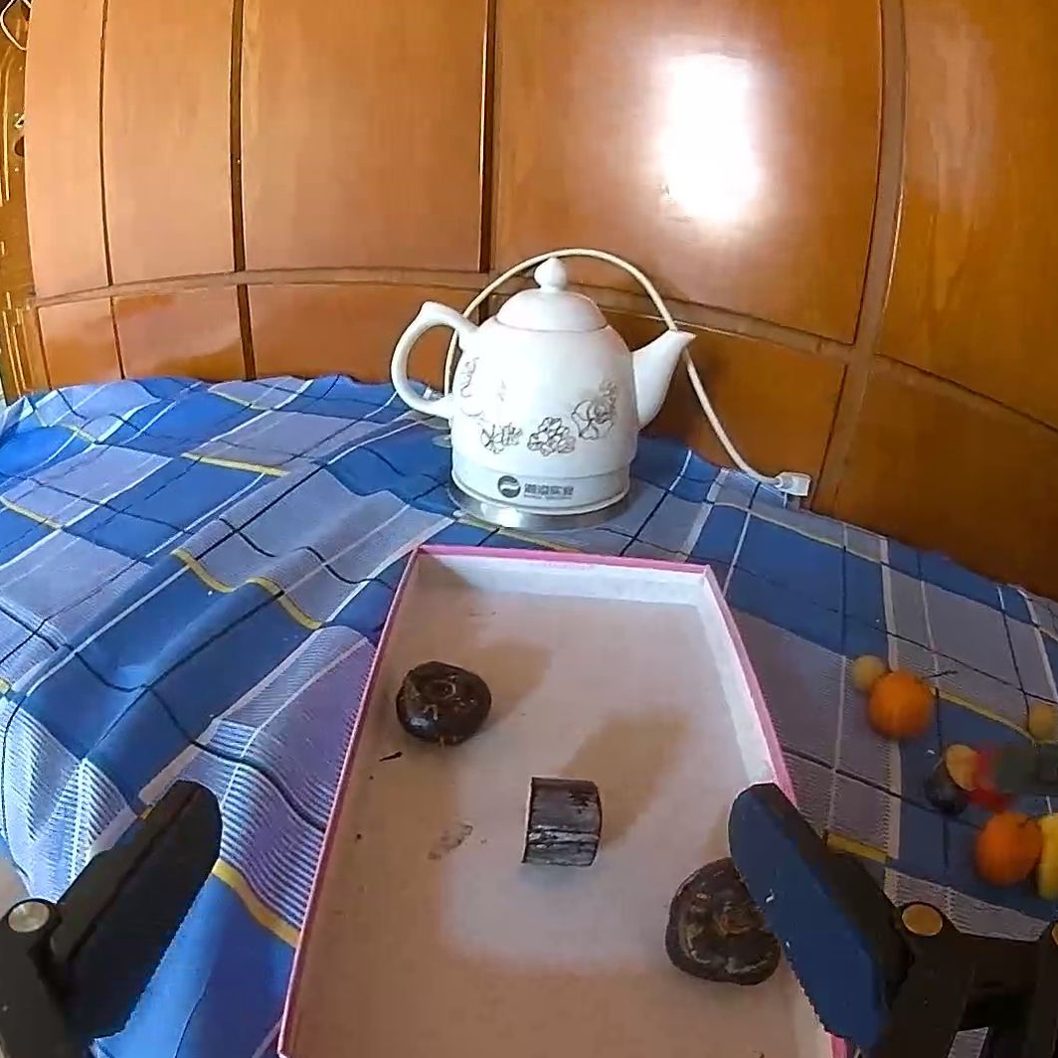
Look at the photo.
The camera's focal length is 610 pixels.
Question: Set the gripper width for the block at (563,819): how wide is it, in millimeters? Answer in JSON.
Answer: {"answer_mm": 28}

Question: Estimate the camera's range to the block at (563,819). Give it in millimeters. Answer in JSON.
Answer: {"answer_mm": 216}

